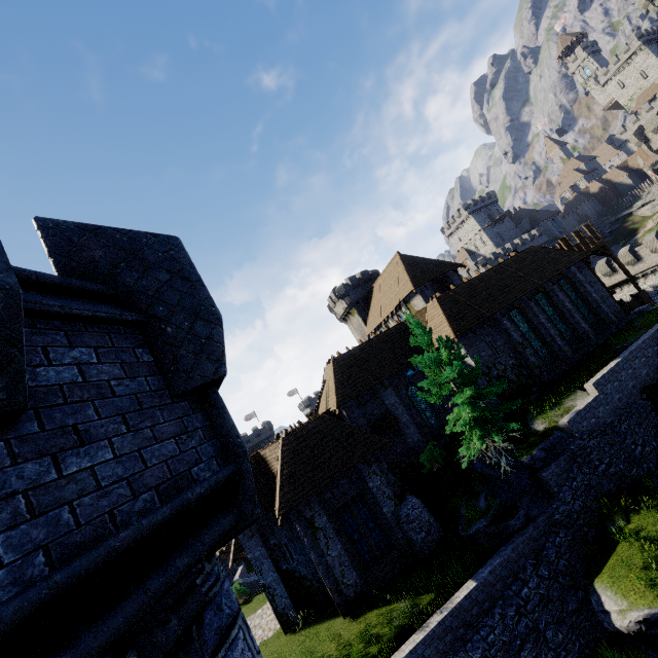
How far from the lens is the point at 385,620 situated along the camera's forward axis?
14.8 metres

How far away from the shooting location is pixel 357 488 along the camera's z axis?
1831 cm

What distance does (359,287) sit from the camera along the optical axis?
49.8 meters

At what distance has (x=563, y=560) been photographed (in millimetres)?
14430

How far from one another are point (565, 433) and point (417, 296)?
19.7 metres

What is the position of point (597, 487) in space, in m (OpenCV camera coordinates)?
(12.99, 7.68, 15.90)

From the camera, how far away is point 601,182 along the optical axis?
7806cm

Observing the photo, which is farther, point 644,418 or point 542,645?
point 644,418

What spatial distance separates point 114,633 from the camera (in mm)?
1788

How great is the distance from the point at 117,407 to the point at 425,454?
21726 millimetres

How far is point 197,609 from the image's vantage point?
2316mm

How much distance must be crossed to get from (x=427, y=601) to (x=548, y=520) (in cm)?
672

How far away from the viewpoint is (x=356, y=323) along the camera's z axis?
166 feet

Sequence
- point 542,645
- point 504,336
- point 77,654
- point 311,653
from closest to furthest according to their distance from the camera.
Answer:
point 77,654 → point 542,645 → point 311,653 → point 504,336

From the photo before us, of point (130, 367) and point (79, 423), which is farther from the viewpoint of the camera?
point (130, 367)

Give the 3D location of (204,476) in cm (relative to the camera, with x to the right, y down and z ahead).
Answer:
(-109, 129, 288)

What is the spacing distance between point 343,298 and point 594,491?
37.0 meters

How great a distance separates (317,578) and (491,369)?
17.1 meters

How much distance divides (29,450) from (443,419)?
82.0 feet

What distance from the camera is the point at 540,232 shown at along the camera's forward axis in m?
74.9

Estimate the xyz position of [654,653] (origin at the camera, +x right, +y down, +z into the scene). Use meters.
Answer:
(12.15, 12.12, 12.29)

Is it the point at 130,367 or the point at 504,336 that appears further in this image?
the point at 504,336

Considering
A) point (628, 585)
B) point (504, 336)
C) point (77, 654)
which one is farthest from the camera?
point (504, 336)
